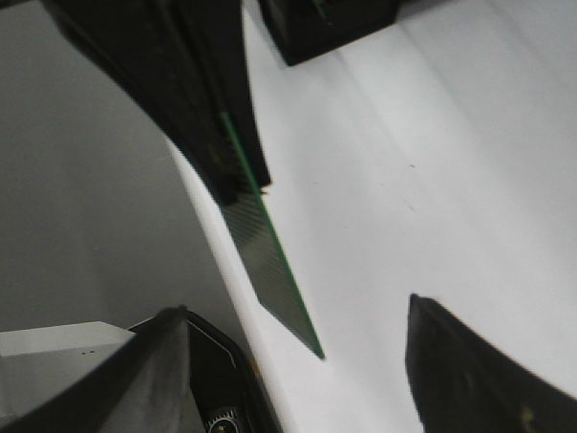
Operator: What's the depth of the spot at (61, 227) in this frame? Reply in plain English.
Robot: 109.0 centimeters.
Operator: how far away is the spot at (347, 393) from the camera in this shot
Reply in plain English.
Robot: 26.4 centimeters from the camera.
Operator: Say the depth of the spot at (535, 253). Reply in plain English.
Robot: It's 28.8 centimeters away.
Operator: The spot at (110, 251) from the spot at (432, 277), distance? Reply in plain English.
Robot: It comes to 90.1 centimeters.
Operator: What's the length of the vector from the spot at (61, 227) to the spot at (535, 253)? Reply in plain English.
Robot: 104.6 centimeters
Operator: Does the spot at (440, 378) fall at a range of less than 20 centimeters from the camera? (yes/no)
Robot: yes
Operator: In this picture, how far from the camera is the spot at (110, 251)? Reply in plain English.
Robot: Approximately 104.8 centimeters.
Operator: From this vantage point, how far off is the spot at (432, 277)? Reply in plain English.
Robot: Its depth is about 28.7 centimeters.
